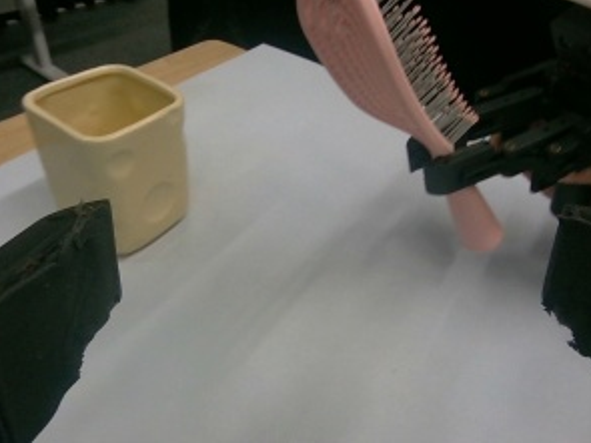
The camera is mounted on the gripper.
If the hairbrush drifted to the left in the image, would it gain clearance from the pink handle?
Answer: Yes.
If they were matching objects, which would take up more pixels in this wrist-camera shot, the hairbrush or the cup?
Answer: The hairbrush.
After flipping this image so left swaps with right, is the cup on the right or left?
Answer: Right.
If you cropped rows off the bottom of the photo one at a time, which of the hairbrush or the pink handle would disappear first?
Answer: The pink handle.
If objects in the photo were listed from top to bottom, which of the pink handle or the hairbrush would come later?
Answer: The pink handle.
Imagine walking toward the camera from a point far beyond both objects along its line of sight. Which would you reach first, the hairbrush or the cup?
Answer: The cup.
